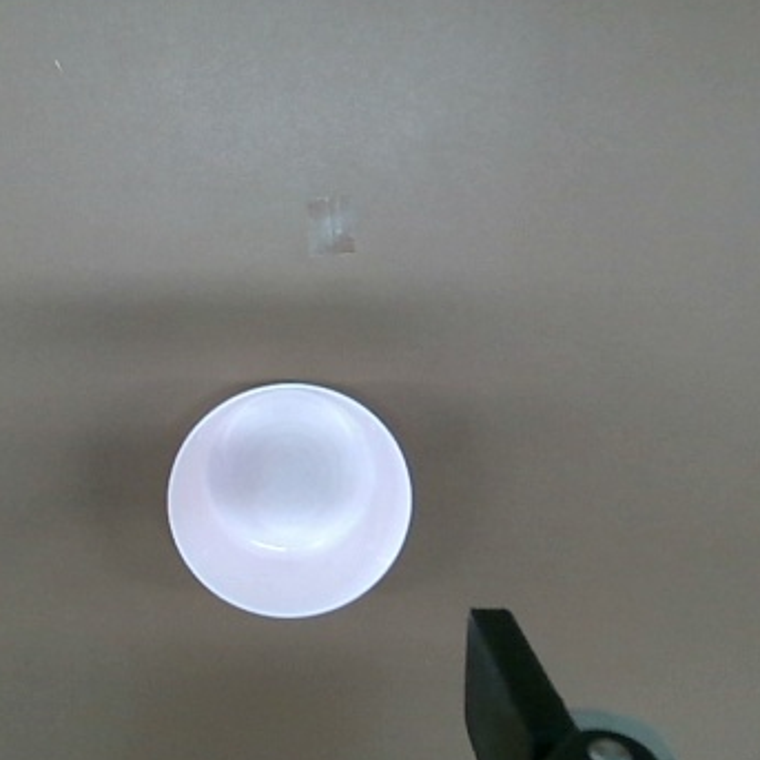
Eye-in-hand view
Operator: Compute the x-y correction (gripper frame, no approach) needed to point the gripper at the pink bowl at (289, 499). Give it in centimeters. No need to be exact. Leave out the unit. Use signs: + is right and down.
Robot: [2, 7]
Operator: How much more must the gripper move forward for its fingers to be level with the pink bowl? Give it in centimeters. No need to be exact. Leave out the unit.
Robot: 30
